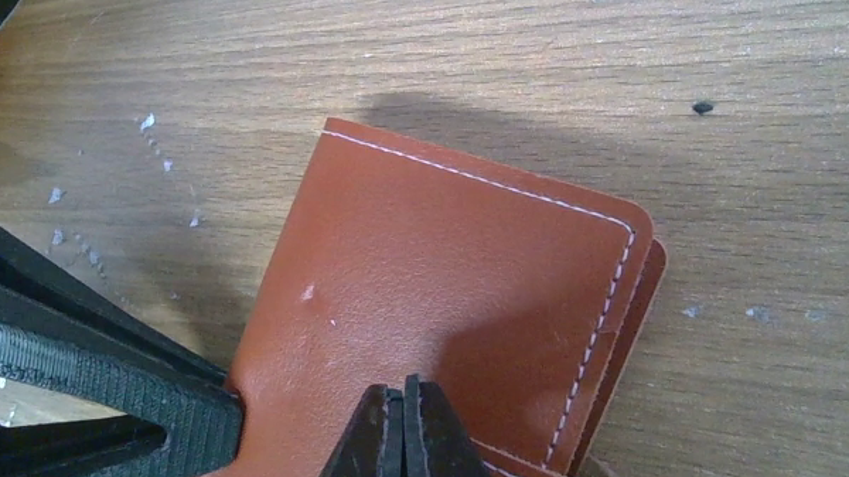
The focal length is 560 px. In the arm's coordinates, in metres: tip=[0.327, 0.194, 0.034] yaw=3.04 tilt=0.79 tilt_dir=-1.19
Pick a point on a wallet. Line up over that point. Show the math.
Wallet: pixel (442, 266)
Going straight down, the gripper lands at: (452, 404)
Error right in the picture ~ 0.005 m
Error up in the picture ~ 0.027 m
Picture right, in the arm's axes = (cos(yaw), sin(yaw)) = (cos(3.04), sin(3.04)) = (-0.995, 0.101)
Picture up, in the arm's axes = (-sin(yaw), cos(yaw)) = (-0.101, -0.995)
Move = error right * picture right + error up * picture up = 0.005 * (-0.995, 0.101) + 0.027 * (-0.101, -0.995) = (-0.008, -0.026) m
Goal = tip + move = (0.327, 0.194) + (-0.008, -0.026) = (0.319, 0.168) m
Length of the move = sqrt((-0.008)**2 + (-0.026)**2) = 0.027 m
Already lined up (within 0.02 m)? 0.027 >= 0.02, so no
